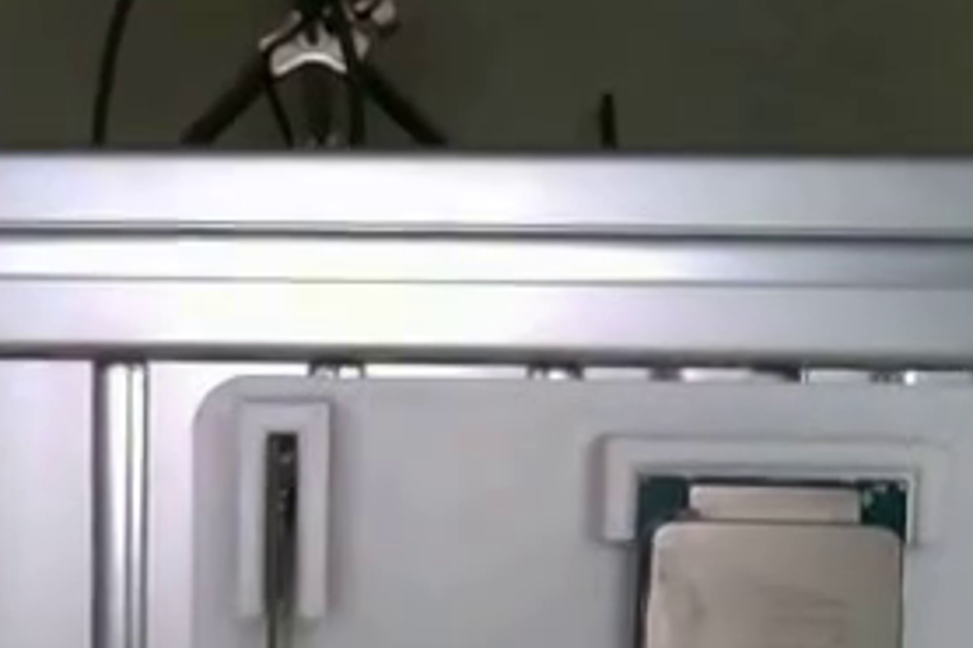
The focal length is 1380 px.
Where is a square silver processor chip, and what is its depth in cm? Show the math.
Position in the image: (768, 618)
Edge pixels: (642, 635), (897, 635)
Apparent size = 897 - 642 = 255 px
Real size ≈ 4.2 cm
Distance = focal length · real size / apparent size = 1380 · 4.2 / 255 = 22.7 cm
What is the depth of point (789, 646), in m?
0.230
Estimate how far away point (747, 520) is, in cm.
23.1
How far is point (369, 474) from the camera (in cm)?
24.6
